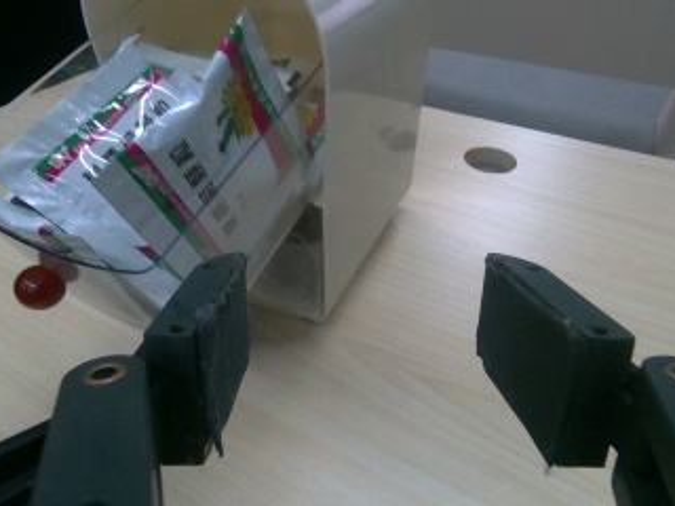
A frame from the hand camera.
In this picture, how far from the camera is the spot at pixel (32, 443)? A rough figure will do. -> 61 millimeters
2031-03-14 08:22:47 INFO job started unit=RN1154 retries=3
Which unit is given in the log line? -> RN1154
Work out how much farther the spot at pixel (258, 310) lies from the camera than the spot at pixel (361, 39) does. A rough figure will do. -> 109 millimeters
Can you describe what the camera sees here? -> A pale container with a clear front flap sits on a light wooden table, filled with shiny silver packets that have pink and green stripes. Two dark gripper fingers reach in from the left and right edges. There is a round hole in the tabletop and a grey surface in the background.
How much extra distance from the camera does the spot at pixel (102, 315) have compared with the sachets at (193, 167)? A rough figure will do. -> 157 millimeters
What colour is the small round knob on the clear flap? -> Dark red
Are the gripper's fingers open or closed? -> The gripper's fingers are open, with nothing held between them.
